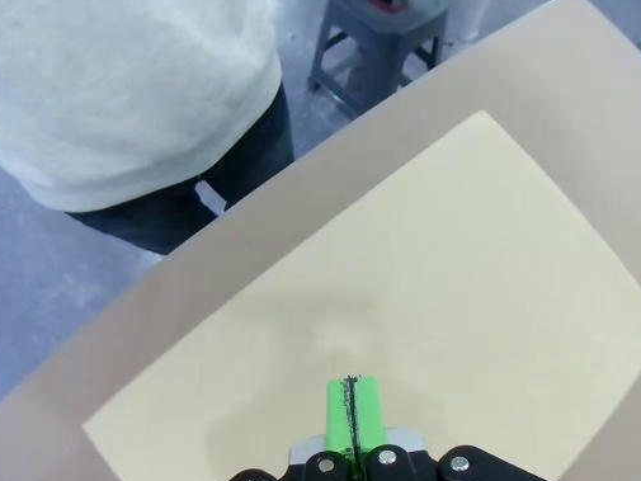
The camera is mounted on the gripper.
Prompt: Which is nearer in depth, the grey stool located at (378, 17) or the box lid located at (448, 315)?
A) the box lid B) the grey stool
Response: A)

Prompt: Which is nearer in depth, the spot at (94, 56) or the spot at (484, 394)?
A) the spot at (484, 394) B) the spot at (94, 56)
Response: A)

Prompt: Which is nearer in depth, the spot at (575, 466) or the spot at (248, 348)?
A) the spot at (248, 348) B) the spot at (575, 466)
Response: A)

Prompt: What distance separates the grey stool located at (378, 17) from the spot at (282, 369)?
A) 41.6 in B) 70.3 in
Response: A)

Prompt: How far is the spot at (373, 373) from me, looking through this camera?
A) 4.7 in B) 9.7 in
Response: B)

Prompt: Report the depth value at the spot at (282, 369).
A) 9.7 in B) 16.5 in C) 28.0 in
Response: A)

Prompt: Next, the distance between the spot at (575, 466) and the box lid located at (448, 315).
A) 9.5 in B) 19.3 in
Response: A)

Prompt: The spot at (484, 394) to the spot at (248, 348), how far?
A) 3.7 in B) 8.0 in C) 11.7 in D) 5.4 in
Response: D)

